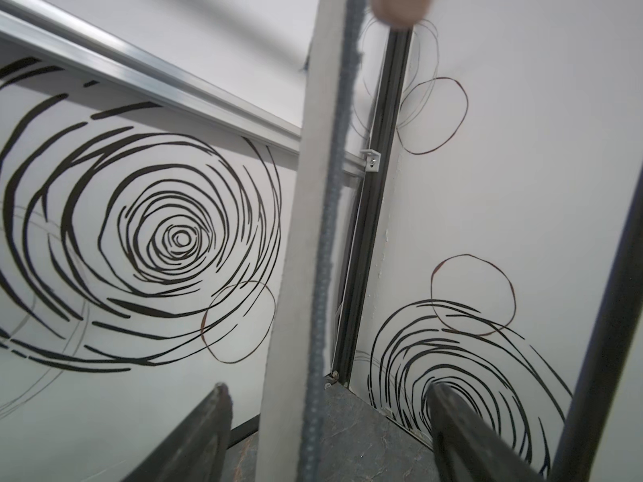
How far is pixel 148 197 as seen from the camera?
29.0 centimetres

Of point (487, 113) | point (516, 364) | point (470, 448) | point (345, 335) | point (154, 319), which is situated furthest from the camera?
point (345, 335)

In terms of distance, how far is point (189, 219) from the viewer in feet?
1.068

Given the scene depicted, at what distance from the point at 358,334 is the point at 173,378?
333 millimetres

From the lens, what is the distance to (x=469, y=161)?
41.0cm

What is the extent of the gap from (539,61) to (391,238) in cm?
31.1

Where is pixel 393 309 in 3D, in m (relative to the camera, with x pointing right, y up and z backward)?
(0.135, -0.119, -0.497)

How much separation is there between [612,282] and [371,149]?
399 millimetres

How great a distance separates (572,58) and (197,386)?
2.042 ft

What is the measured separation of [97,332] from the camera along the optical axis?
0.916 ft

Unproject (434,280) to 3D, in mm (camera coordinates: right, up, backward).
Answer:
(190, -62, -446)

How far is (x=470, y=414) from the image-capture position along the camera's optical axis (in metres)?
0.074

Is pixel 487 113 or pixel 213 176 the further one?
pixel 487 113

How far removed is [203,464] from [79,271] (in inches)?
10.76

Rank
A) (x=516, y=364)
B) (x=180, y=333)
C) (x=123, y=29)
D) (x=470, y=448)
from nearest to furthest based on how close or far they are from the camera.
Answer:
(x=470, y=448) < (x=123, y=29) < (x=180, y=333) < (x=516, y=364)

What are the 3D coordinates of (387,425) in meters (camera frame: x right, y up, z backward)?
(0.103, -0.269, -0.414)

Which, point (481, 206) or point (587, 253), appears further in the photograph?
point (481, 206)

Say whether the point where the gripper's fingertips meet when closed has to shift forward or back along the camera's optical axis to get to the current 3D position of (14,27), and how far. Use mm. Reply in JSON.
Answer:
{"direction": "forward", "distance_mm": 87}

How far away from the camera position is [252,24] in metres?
0.312

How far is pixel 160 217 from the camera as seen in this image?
30.3 centimetres

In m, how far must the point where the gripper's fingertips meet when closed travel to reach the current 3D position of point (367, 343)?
0.470

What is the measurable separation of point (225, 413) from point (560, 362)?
1.405ft

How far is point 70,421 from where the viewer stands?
0.269 meters

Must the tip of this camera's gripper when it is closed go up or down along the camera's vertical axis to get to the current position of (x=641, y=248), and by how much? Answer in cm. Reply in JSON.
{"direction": "up", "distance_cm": 4.8}

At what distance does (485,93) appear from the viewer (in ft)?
1.298

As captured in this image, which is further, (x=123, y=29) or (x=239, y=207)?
(x=239, y=207)

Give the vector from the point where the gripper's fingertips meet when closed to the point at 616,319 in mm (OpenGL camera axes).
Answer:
(159, 11, -48)
